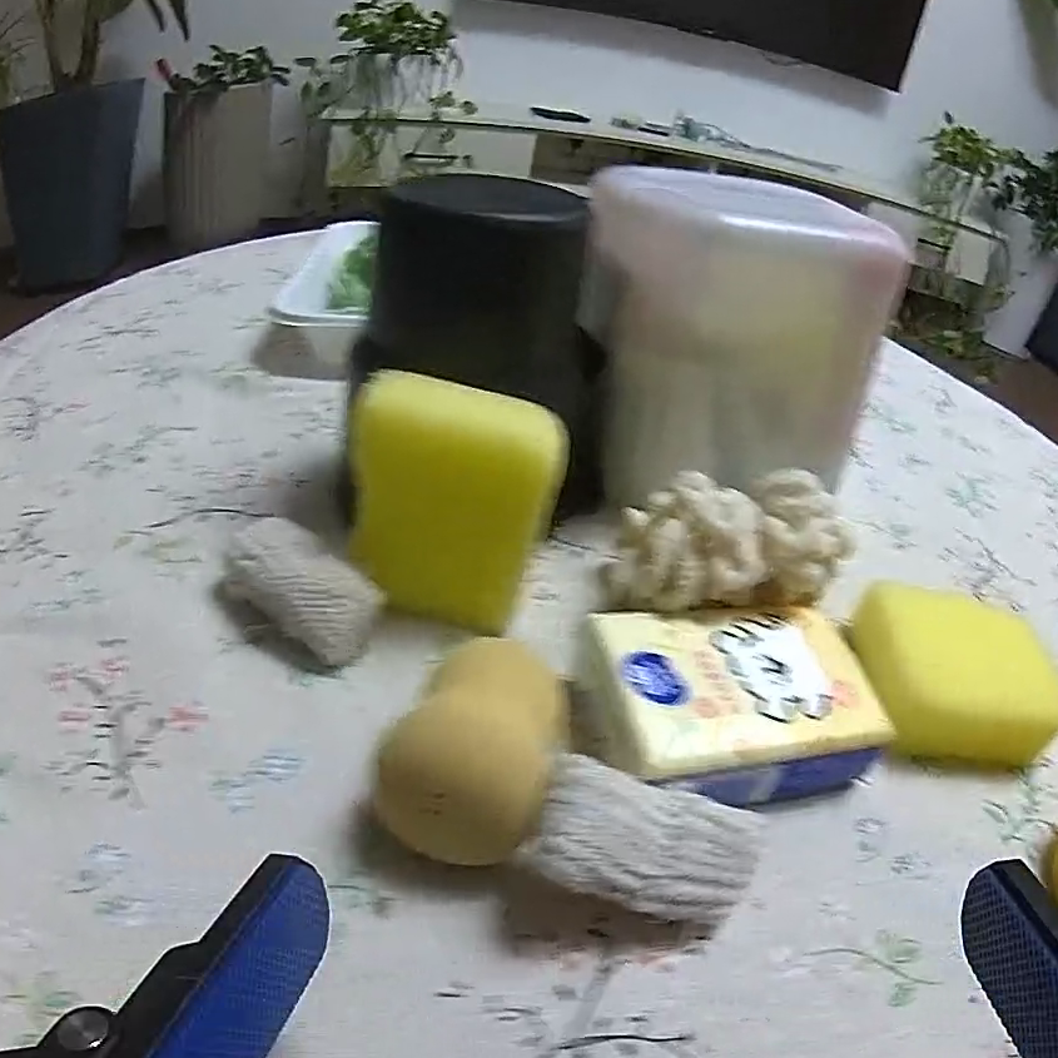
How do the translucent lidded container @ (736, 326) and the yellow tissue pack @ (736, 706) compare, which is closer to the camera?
It looks like the yellow tissue pack is nearer.
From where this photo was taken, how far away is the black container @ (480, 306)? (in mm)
201 mm or so.
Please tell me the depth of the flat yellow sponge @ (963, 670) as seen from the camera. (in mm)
The flat yellow sponge @ (963, 670) sits about 225 mm away.
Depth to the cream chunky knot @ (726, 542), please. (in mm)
204 mm from the camera.
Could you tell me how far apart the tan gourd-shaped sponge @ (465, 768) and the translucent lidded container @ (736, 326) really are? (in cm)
Estimated: 16.7 cm.
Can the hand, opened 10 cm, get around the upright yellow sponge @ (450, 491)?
yes
